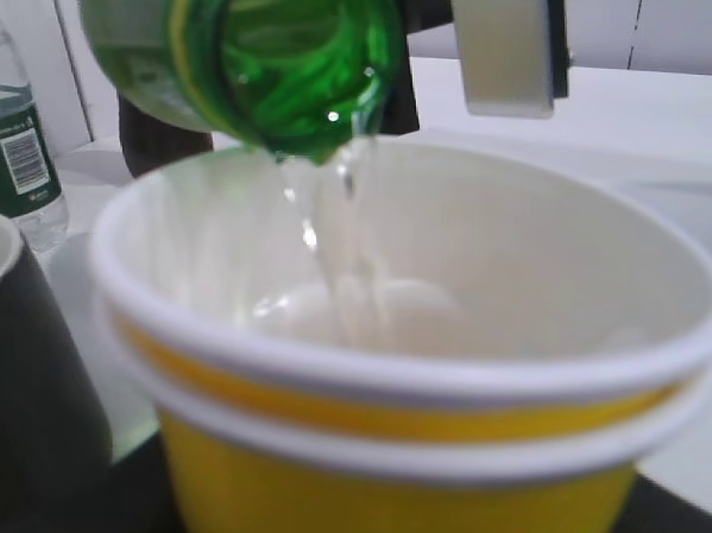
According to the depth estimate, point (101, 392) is 23 cm from the camera.
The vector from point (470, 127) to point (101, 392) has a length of 36 cm.
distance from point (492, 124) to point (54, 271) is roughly 35 cm
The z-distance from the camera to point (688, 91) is 54 cm.
